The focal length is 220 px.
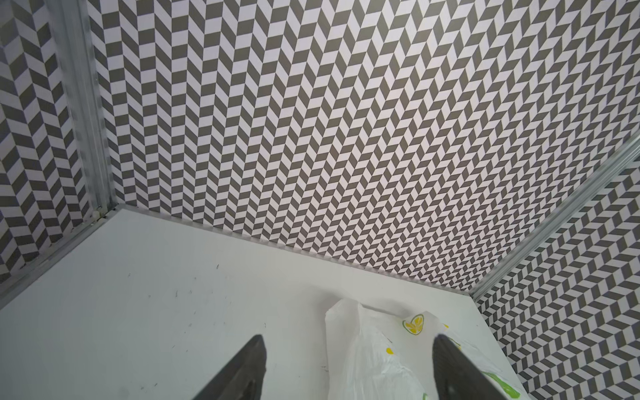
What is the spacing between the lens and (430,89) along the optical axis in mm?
481

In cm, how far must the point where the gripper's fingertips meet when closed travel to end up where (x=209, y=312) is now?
44.6

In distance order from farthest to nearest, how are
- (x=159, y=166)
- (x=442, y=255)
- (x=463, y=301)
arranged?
(x=463, y=301) → (x=442, y=255) → (x=159, y=166)

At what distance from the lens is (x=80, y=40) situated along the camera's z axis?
370 mm

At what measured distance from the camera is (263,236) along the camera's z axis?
0.638 m

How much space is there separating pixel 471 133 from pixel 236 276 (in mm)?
644

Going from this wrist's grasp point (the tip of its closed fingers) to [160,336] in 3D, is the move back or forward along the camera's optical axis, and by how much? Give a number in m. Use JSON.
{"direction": "forward", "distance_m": 0.282}

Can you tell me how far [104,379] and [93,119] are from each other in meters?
0.426

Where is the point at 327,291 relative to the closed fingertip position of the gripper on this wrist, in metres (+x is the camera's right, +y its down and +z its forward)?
(-0.043, 0.132, 0.500)

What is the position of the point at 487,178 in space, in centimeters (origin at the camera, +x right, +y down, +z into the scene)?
(39.2, -10.5, 61.6)

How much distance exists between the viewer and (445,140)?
54.7 centimetres

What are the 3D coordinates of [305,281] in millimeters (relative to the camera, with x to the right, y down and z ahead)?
(-100, 158, 590)

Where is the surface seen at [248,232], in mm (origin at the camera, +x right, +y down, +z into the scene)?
(-268, 40, 626)

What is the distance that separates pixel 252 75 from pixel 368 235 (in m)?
0.470

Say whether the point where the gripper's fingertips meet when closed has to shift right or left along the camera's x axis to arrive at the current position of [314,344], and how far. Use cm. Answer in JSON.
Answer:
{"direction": "left", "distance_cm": 6.2}

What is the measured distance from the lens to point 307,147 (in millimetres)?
519

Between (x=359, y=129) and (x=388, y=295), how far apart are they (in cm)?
44.8

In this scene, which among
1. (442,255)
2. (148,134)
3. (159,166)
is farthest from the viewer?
(442,255)

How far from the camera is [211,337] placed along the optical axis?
0.406m

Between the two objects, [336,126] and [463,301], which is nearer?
[336,126]

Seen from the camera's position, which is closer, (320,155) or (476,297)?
(320,155)

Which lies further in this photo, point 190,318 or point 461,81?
point 461,81

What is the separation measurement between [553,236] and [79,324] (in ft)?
3.726

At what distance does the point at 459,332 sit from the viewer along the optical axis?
27.09 inches

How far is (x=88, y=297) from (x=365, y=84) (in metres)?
0.615

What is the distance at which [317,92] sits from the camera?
459 mm

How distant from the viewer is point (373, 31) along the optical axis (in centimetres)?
41.5
